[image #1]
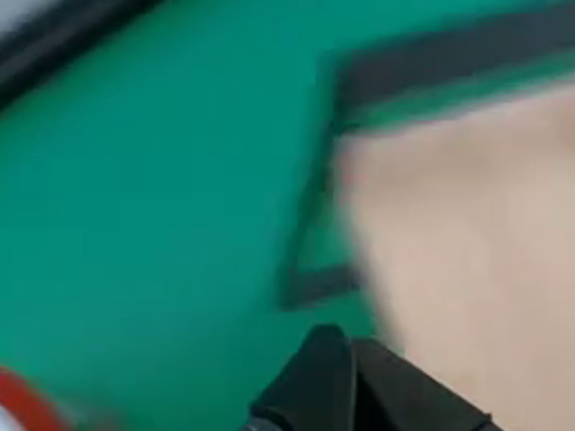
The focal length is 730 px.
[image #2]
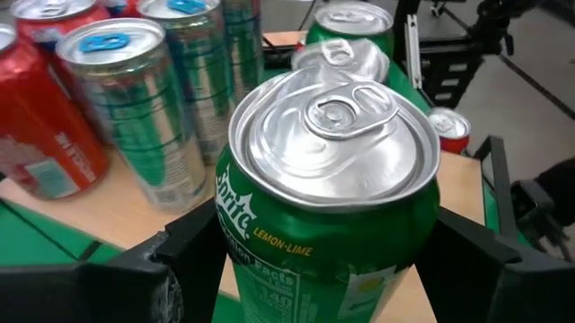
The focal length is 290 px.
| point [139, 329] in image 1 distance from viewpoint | 27.0 cm |
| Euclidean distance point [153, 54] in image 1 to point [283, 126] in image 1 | 6.2 cm |
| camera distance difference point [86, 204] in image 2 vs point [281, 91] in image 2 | 15.8 cm |
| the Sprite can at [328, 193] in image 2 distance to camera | 6.4 cm |
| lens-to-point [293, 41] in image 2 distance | 72.9 cm |
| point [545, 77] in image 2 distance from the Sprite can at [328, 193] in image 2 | 293.7 cm |
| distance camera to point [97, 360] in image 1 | 26.5 cm |
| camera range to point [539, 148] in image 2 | 167.3 cm |
